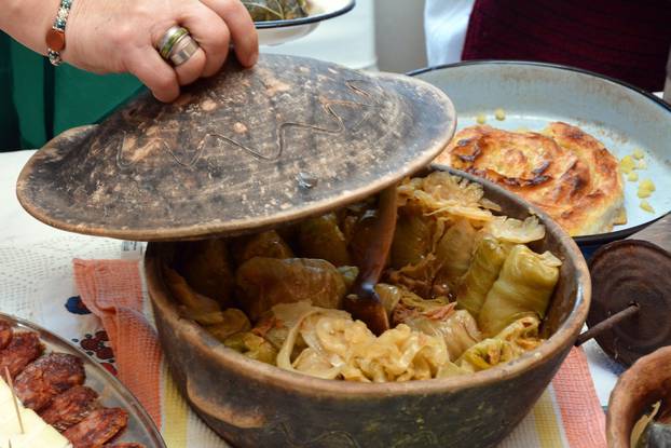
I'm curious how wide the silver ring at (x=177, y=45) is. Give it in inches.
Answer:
That'd be about 0.9 in.
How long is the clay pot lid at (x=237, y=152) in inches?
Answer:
Looks like 10.7 in.
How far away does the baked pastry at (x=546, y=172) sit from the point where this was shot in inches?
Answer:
46.5 in or so.
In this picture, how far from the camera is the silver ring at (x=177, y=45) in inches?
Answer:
Maybe 29.6 in.
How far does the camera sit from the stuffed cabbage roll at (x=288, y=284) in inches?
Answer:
32.9 in, roughly.
